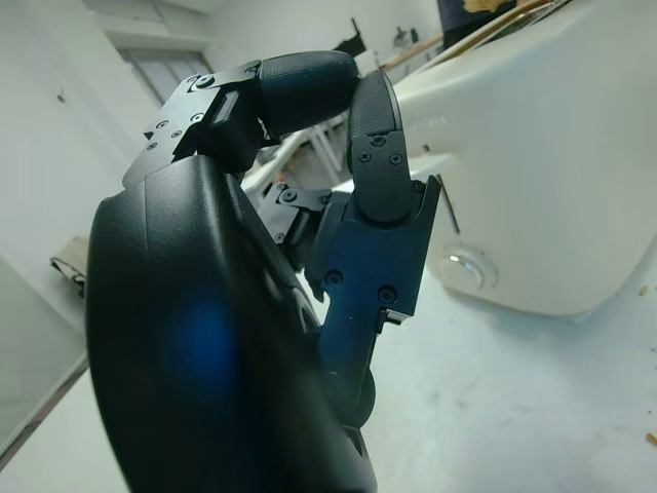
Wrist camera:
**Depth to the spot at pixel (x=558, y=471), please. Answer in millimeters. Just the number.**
125

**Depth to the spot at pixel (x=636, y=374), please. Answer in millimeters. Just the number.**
137

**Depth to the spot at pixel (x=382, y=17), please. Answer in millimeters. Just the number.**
2320

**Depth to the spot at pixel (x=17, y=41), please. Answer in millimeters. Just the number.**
1281

